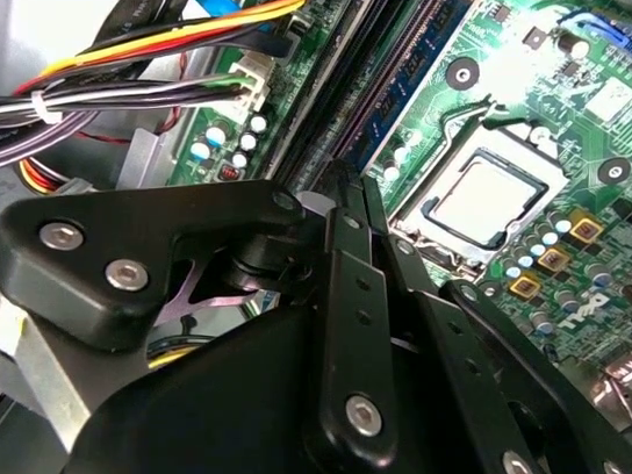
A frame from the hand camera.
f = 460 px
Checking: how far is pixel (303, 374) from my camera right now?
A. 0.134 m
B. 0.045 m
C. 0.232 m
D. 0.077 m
D
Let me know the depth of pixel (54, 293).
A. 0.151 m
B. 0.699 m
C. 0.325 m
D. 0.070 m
D
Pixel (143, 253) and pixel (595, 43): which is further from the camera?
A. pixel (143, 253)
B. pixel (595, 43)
B
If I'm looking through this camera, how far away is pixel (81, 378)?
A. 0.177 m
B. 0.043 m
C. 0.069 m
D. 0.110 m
C
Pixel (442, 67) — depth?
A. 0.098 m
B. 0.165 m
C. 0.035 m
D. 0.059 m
B
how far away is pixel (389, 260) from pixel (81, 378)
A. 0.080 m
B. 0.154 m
A
